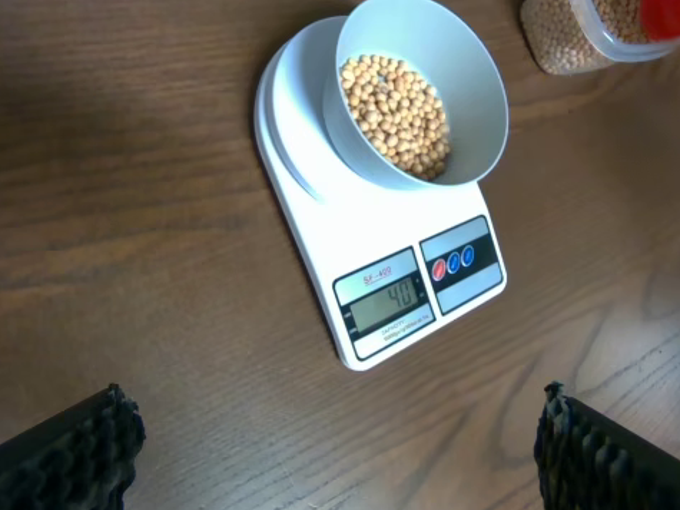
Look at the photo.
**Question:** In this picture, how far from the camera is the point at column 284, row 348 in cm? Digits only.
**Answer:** 29.2

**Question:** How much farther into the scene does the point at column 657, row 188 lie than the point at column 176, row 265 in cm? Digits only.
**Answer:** 23.2

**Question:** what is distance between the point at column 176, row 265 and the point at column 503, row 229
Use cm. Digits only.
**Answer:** 26.4

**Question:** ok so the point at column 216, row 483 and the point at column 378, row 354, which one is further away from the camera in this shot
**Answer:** point at column 378, row 354

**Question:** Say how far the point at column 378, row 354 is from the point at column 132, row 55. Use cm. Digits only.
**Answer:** 24.2

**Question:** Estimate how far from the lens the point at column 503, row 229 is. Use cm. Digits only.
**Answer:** 39.3

